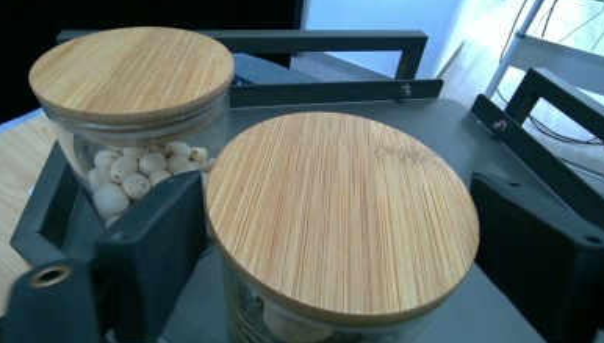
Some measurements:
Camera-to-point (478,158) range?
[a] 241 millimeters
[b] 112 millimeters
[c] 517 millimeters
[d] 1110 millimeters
a
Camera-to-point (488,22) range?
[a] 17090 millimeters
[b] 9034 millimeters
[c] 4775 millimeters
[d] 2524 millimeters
d
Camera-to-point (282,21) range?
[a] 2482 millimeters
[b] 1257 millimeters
b
